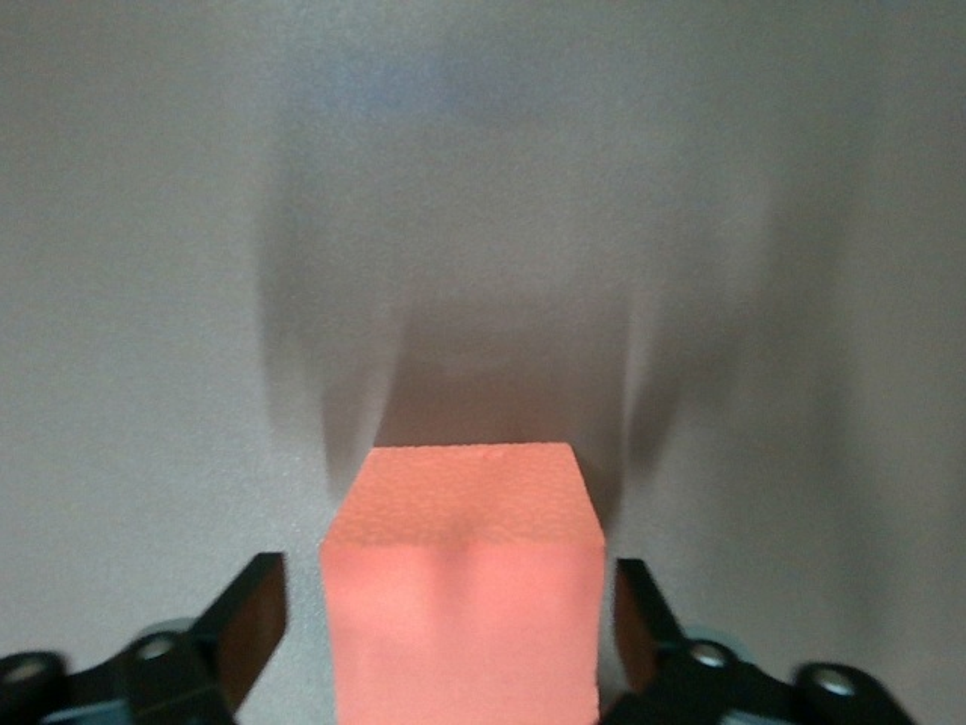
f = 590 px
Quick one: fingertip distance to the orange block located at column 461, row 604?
1.8 in
